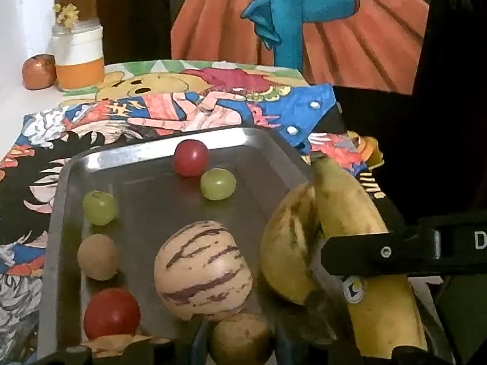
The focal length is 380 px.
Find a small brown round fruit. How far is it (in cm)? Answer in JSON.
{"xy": [241, 343], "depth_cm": 13.0}
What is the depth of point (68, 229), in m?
0.247
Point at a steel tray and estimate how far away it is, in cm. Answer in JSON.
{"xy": [59, 238], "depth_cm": 23.2}
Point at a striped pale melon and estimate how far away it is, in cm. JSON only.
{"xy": [203, 270], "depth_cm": 17.4}
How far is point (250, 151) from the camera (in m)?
0.349
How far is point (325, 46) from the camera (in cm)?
77.6
